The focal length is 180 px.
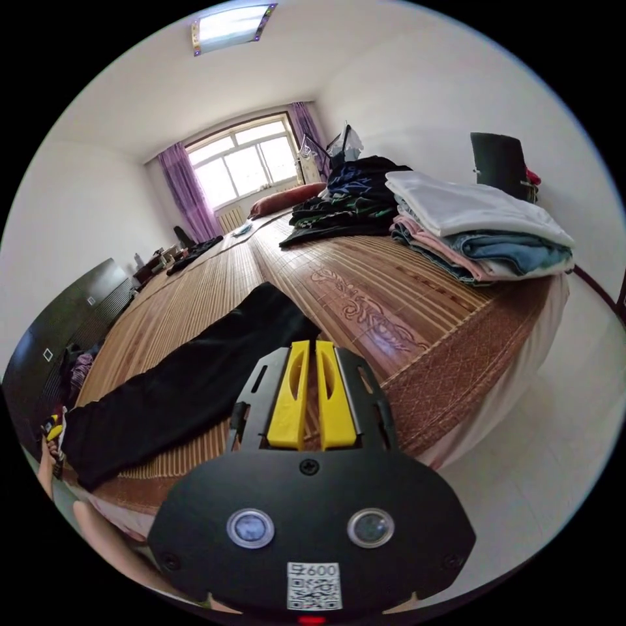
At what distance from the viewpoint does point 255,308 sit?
1.446ft

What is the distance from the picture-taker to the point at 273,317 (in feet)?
1.320

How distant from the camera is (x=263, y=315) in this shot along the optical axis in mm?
419
